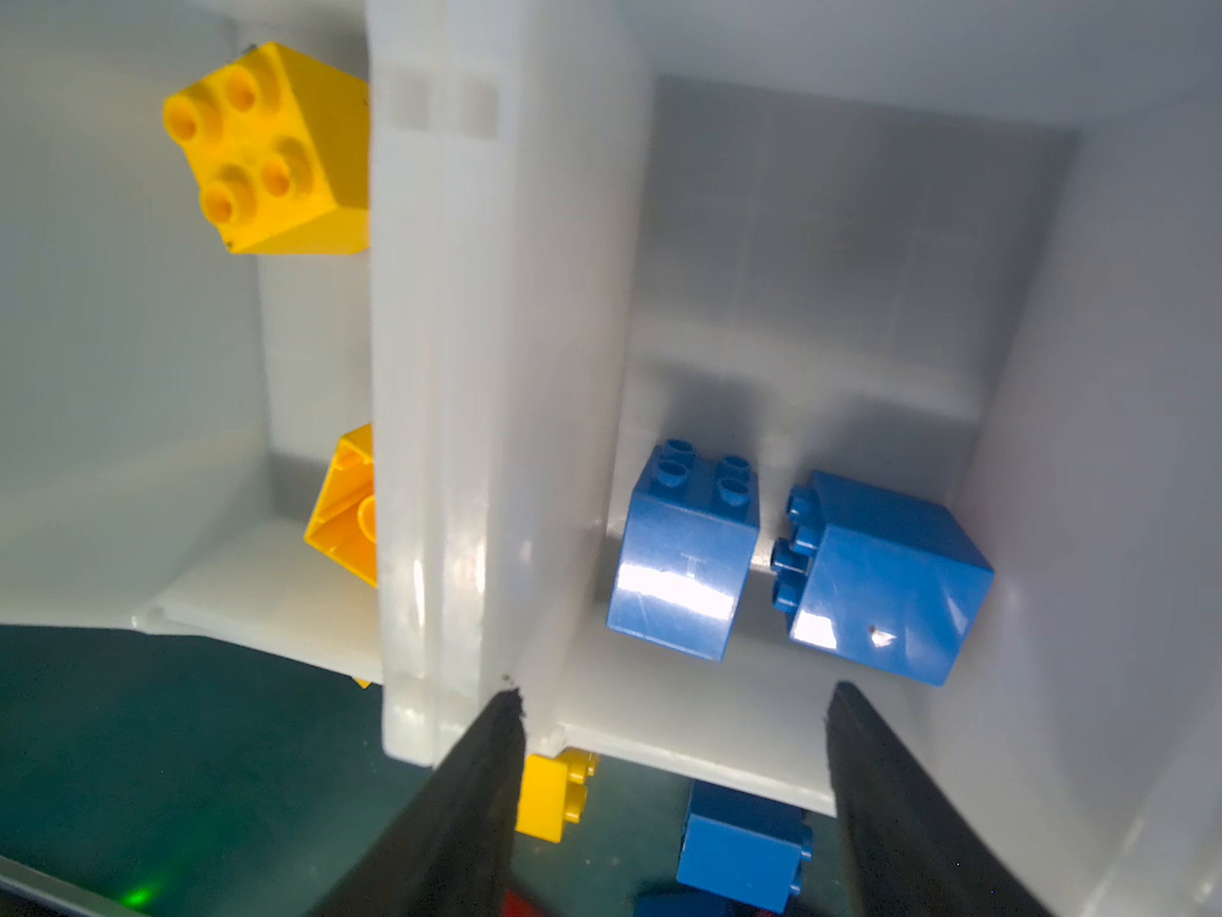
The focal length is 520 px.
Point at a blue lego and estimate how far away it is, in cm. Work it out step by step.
Pixel: (688, 545)
Edge pixels: (625, 528), (749, 565)
Apparent size = √((749 − 625)² + (565 − 528)²) = 129 px
True size ≈ 3.1 cm
Distance from the camera = focal length × true size ÷ apparent size = 520 × 3.1 ÷ 129 = 12.5 cm
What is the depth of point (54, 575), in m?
0.119
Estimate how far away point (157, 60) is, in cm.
11.5
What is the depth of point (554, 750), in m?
0.132
